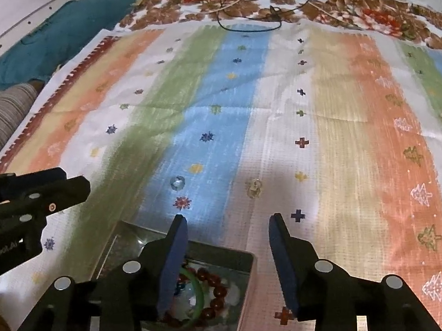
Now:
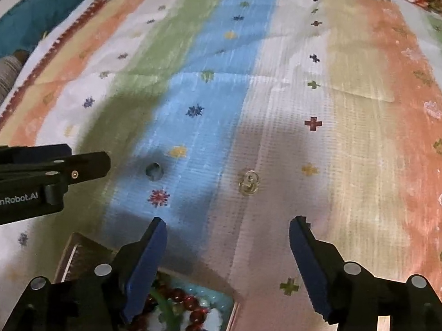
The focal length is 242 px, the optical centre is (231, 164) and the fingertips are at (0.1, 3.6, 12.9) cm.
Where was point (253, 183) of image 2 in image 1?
[258, 188]
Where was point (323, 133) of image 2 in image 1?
[310, 149]
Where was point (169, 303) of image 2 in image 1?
[197, 280]
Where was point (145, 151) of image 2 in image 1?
[167, 168]
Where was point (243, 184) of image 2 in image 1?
[250, 189]
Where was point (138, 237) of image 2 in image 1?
[165, 234]
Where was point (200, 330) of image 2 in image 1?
[222, 302]
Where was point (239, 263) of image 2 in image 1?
[251, 249]
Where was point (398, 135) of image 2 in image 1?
[372, 148]
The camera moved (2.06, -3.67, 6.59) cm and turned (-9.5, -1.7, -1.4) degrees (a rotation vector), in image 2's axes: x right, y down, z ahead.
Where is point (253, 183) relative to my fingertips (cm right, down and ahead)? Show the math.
In image 1: (258, 188)
Lens distortion: small
Without the rotation = (258, 188) rotated by (9.5, 1.7, 1.4) degrees = (265, 149)
Shift in y = 149 − 183 = -34 px
Pixels from centre = 149 − 164 = -15 px
Depth = (focal length × move down − pixels from centre × move ahead) ÷ shift = (242 × (-3.67) − (-15) × 6.59) ÷ (-34) = (-888.14 − (-98.85)) ÷ (-34) = -789.29 ÷ (-34) = 23.2 cm
Right of the camera = (x − centre x) × depth ÷ focal length = (253 − 231) × 23.2 ÷ 242 = 2.1 cm
Down from the camera = (y − centre y) × depth ÷ focal length = (183 − 164) × 23.2 ÷ 242 = 1.8 cm
From the fingertips = (right, down, depth) − fingertips = (2.1, 1.8, 23.2) − (0.1, 3.6, 12.9) = (2.0, -1.8, 10.3) cm
Between the fingers? no
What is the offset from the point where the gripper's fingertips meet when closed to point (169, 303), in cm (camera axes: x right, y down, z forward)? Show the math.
In image 1: (197, 280)
Lens distortion: too large to triangulate
Depth by eye ≈ 16.9 cm
Right of the camera ≈ -5.1 cm
Down from the camera ≈ 11.4 cm
From the fingertips = (right, down, depth) − fingertips = (-5.1, 11.4, 16.9) − (0.1, 3.6, 12.9) = (-5.2, 7.8, 4.0) cm
Between the fingers? no
